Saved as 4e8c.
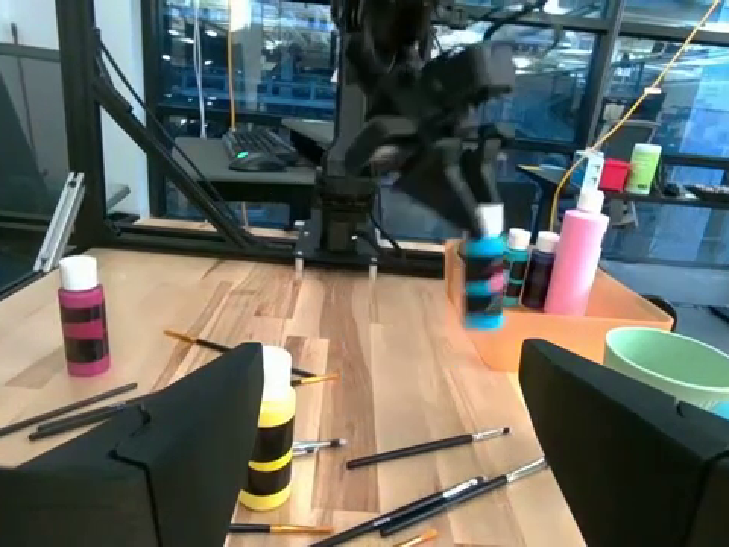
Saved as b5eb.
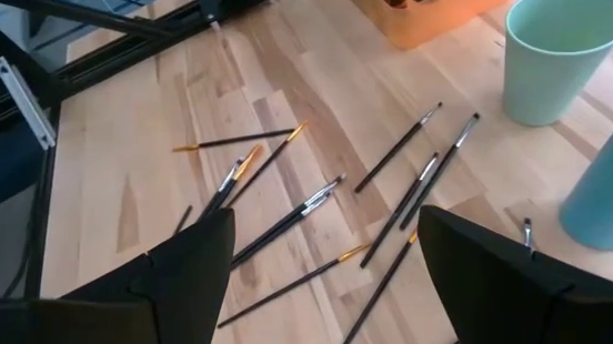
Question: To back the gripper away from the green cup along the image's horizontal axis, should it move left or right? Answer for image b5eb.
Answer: left

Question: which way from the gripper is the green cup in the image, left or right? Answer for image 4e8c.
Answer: right

